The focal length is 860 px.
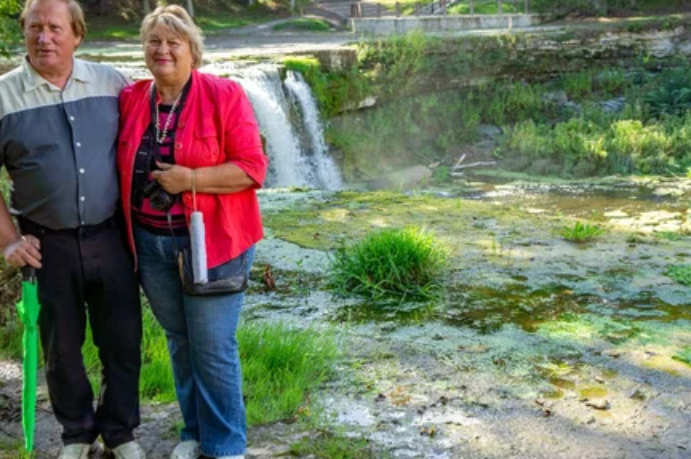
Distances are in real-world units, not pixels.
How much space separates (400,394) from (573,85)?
49.5 feet

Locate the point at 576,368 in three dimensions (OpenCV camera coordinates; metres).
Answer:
(1.31, 0.79, 4.87)

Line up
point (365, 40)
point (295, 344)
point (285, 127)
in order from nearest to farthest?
point (295, 344)
point (285, 127)
point (365, 40)

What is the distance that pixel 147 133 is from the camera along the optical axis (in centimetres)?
324

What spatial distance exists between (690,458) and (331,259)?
3.69m

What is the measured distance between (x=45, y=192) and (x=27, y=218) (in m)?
0.16

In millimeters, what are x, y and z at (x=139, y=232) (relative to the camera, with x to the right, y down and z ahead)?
(-785, 13, 3314)

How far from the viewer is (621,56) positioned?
19.1 meters

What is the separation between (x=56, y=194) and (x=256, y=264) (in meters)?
3.80

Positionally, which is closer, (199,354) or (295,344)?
(199,354)

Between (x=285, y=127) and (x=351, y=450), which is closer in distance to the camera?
(x=351, y=450)

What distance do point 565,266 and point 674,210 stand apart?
457 centimetres

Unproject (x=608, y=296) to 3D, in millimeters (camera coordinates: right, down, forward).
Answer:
(1892, 483, 6192)

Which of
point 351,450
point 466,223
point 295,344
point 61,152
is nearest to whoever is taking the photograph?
point 61,152

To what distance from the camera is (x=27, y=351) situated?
332cm

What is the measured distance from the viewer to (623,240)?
25.7 ft

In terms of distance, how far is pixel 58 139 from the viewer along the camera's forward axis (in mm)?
3197

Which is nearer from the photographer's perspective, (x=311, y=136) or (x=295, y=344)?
(x=295, y=344)

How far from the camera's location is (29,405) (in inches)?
134

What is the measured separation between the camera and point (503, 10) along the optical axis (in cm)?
2874

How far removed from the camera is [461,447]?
391cm

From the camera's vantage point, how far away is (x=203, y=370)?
3358 millimetres

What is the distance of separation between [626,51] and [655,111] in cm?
238
